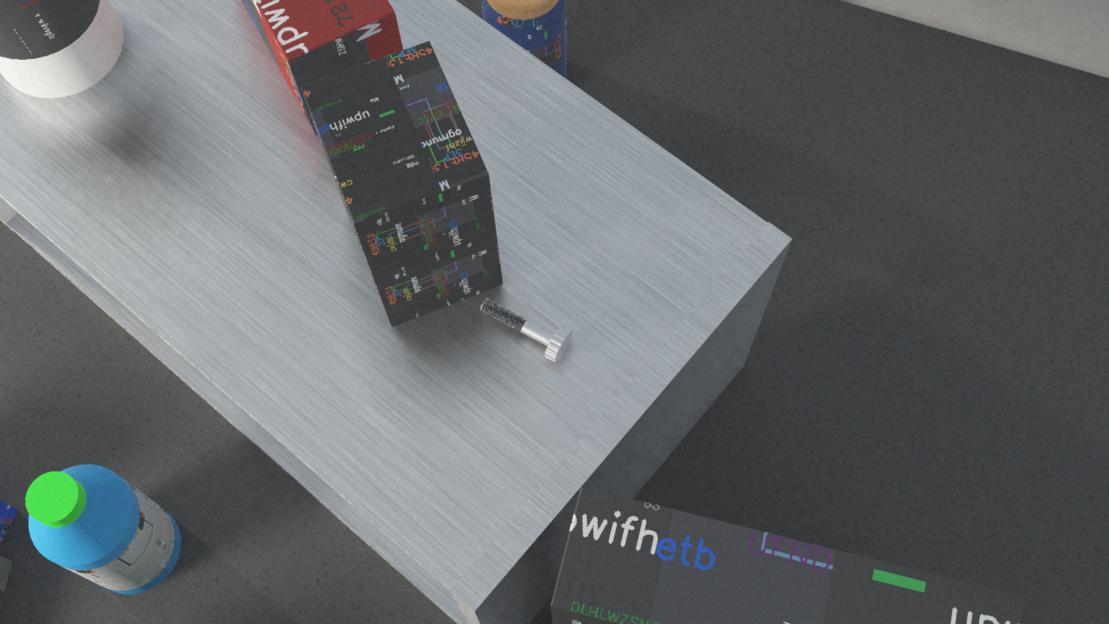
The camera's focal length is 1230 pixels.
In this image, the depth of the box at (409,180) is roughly 56 cm.
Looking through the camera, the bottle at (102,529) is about 73 cm away.
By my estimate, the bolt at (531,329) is 65 cm from the camera.
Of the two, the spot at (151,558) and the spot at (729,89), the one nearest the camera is the spot at (151,558).
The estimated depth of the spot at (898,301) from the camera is 90 cm.
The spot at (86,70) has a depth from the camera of 72 cm.
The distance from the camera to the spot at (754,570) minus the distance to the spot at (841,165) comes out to -40 cm.
